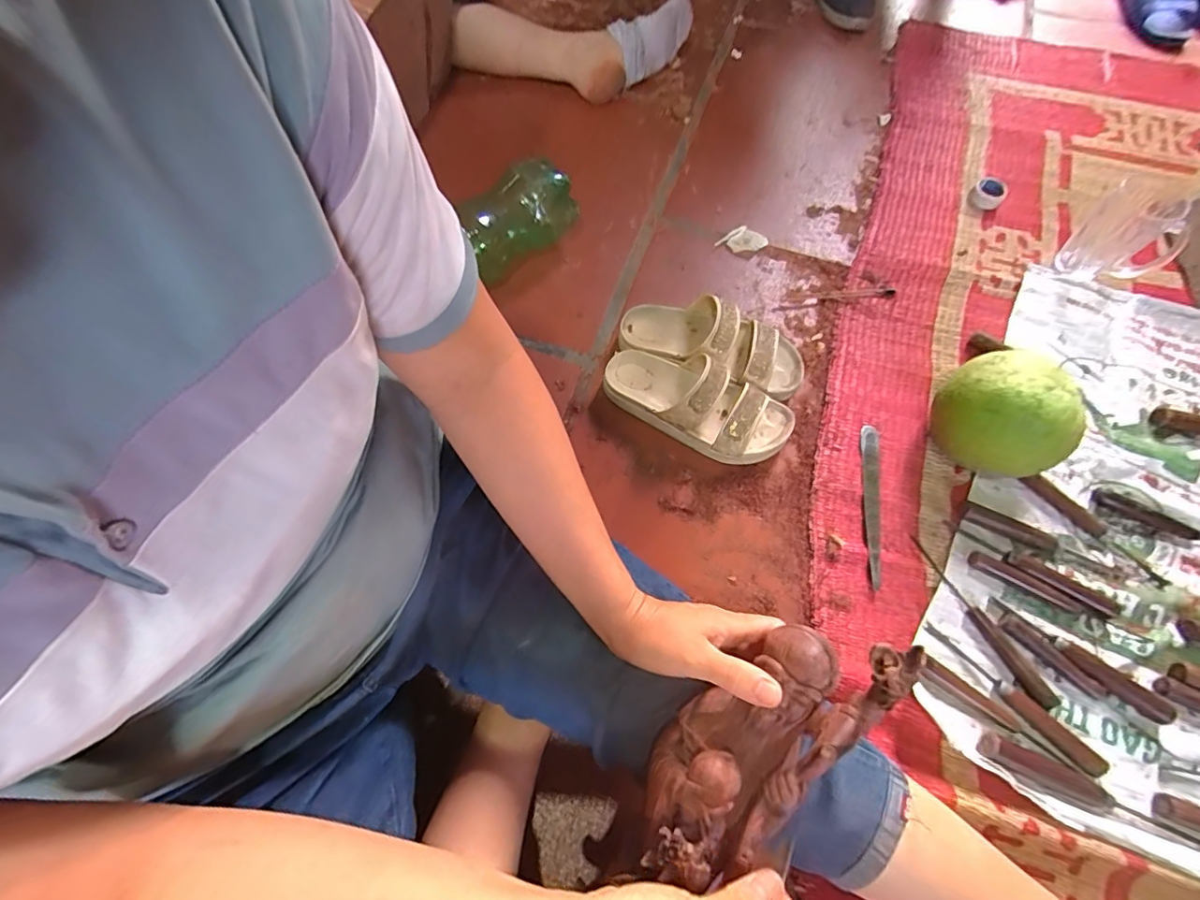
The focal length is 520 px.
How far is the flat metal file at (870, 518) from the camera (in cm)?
60.5
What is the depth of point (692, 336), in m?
0.61
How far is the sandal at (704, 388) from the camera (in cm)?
62.0
